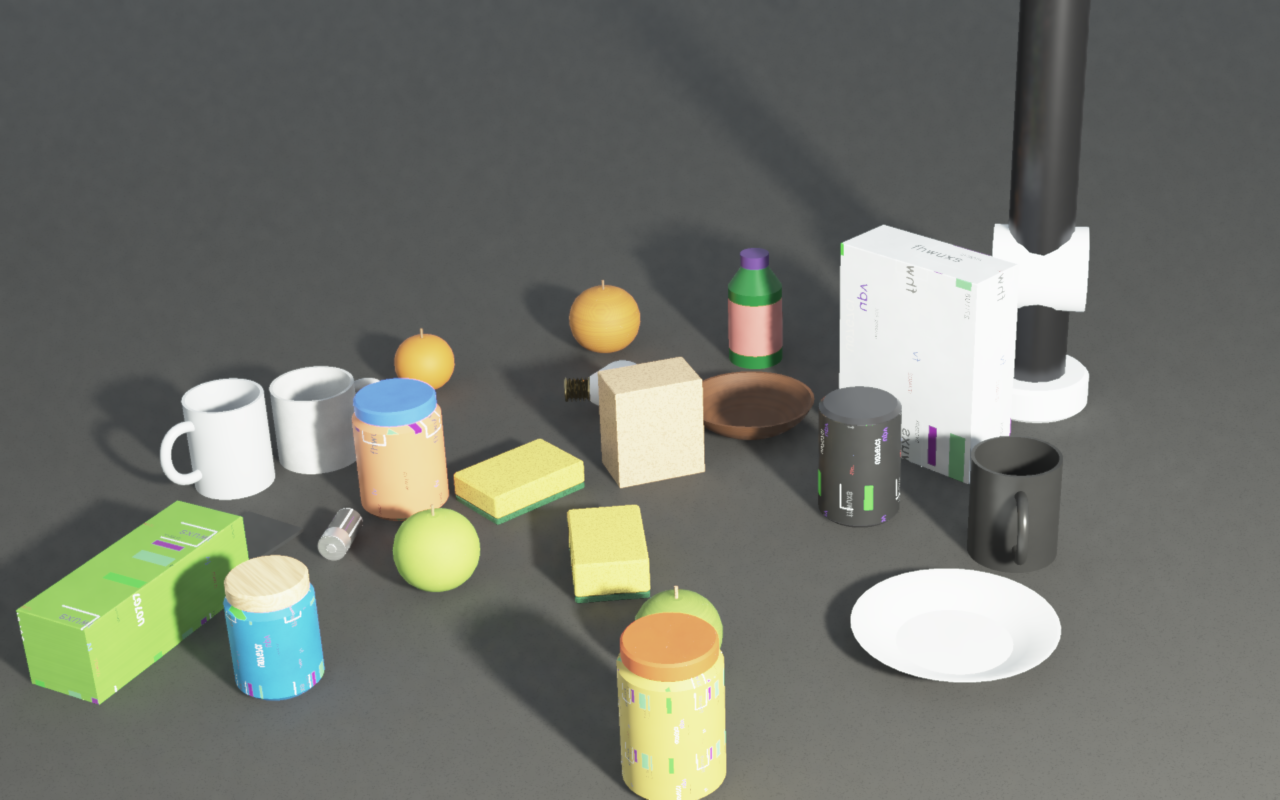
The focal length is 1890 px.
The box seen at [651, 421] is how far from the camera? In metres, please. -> 1.77 m
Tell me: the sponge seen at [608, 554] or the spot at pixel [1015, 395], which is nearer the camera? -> The sponge seen at [608, 554]
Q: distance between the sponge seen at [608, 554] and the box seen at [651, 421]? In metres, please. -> 0.20 m
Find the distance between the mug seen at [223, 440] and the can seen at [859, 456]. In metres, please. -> 0.59 m
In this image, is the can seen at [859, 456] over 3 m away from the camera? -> No
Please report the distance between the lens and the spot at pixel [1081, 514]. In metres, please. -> 1.71 m
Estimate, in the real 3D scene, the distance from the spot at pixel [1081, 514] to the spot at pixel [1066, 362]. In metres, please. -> 0.25 m
